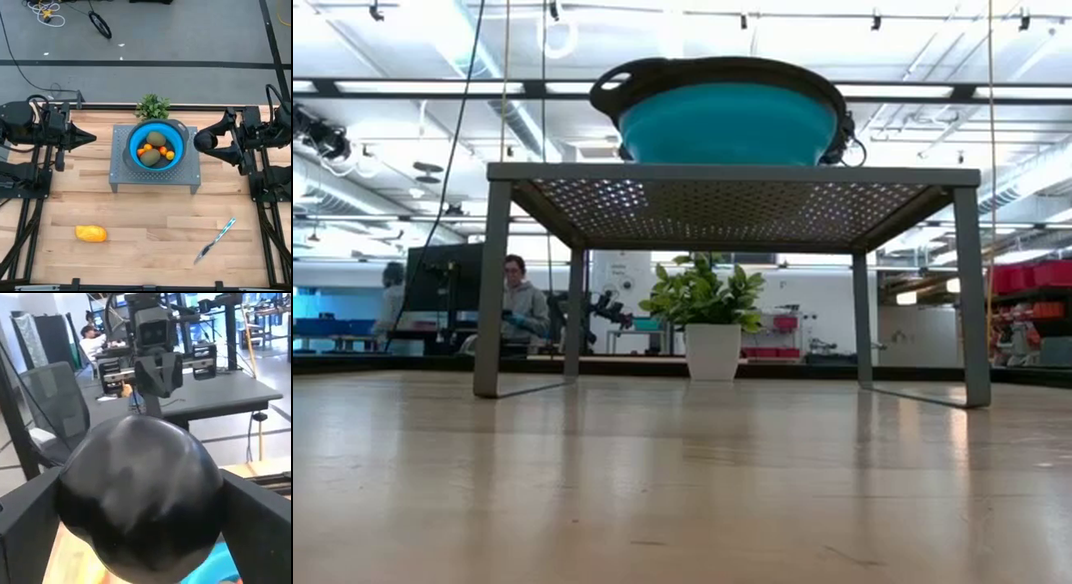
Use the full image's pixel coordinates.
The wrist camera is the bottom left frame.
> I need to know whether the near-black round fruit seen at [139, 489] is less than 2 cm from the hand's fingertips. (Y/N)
N
